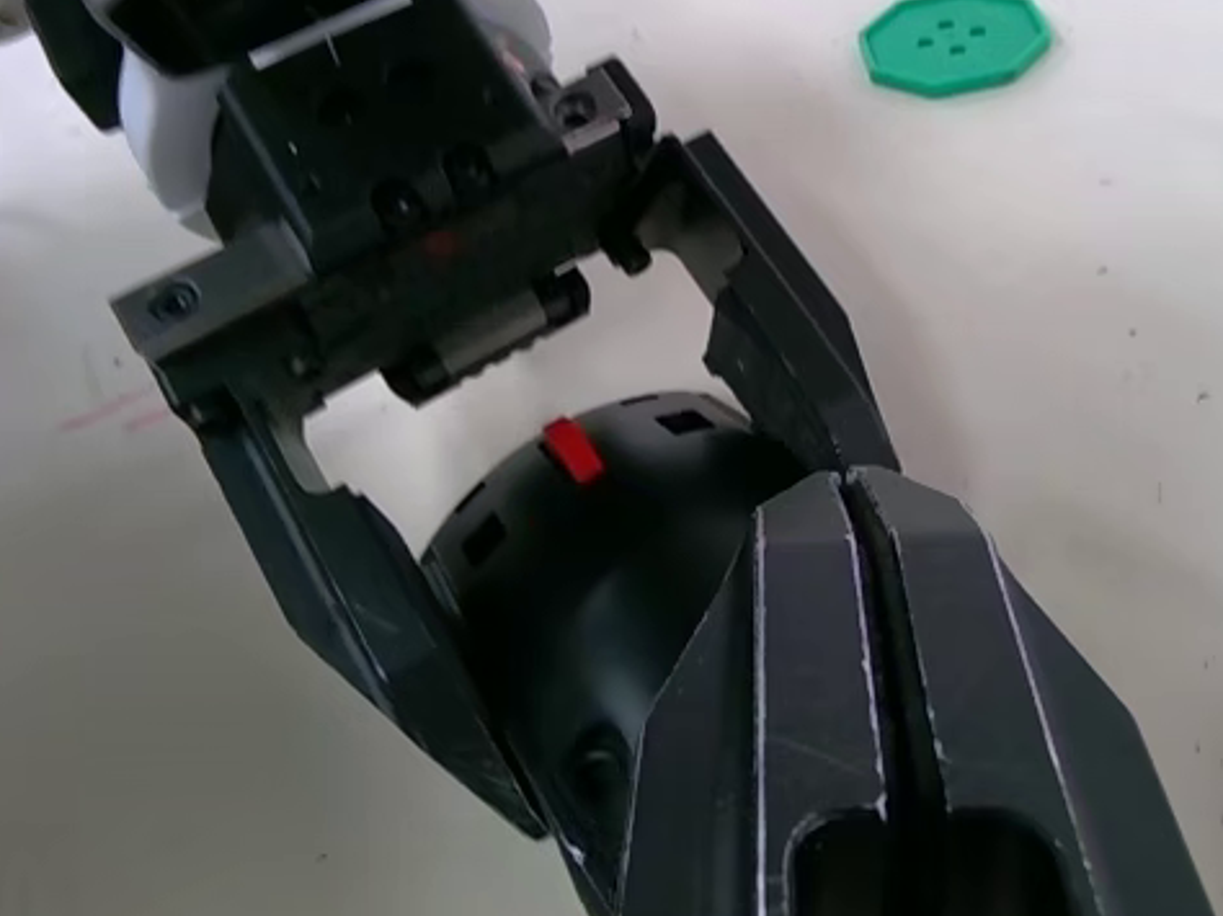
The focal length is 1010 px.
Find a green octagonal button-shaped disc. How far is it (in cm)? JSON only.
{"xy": [948, 42], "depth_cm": 25.4}
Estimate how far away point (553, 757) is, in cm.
13.1
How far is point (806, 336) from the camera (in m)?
0.147
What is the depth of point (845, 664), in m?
0.065
